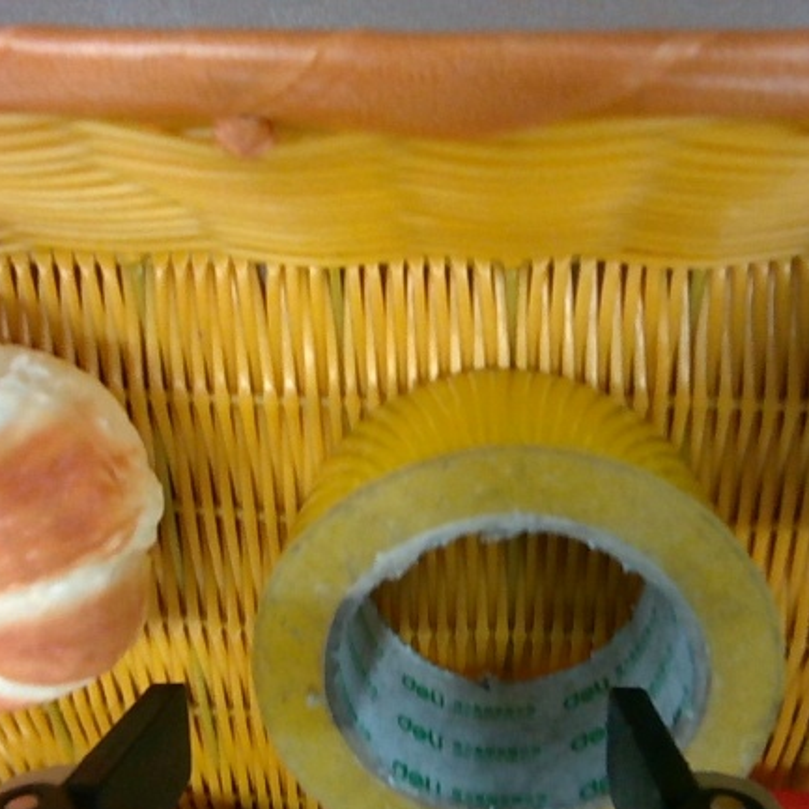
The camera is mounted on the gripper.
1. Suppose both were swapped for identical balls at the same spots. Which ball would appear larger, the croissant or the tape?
The croissant.
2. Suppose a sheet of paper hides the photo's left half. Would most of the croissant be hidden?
Yes.
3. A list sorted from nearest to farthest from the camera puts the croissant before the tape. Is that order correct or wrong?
Correct.
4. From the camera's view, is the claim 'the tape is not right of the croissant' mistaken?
Yes.
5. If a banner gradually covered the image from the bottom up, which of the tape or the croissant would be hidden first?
The tape.
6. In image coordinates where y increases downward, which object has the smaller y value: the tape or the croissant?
The croissant.
